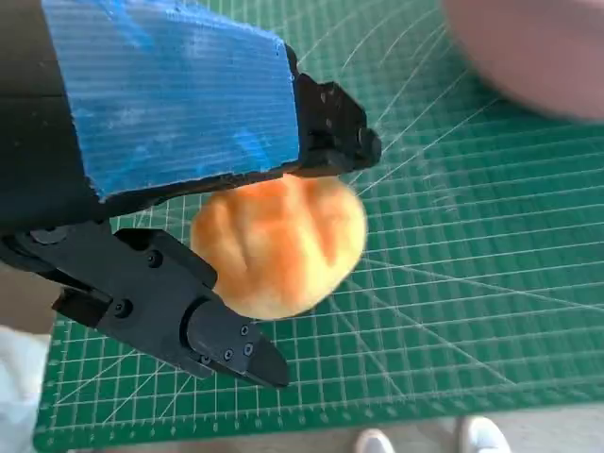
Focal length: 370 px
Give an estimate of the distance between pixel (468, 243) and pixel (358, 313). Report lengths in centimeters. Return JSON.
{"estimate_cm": 7}
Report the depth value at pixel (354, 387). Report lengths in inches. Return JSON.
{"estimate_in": 7}
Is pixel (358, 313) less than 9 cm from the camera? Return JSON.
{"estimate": false}
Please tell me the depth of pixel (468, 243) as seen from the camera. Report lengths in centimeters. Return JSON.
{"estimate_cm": 18}
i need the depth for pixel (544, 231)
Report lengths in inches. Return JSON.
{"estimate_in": 7}
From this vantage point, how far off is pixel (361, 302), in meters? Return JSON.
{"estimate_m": 0.18}
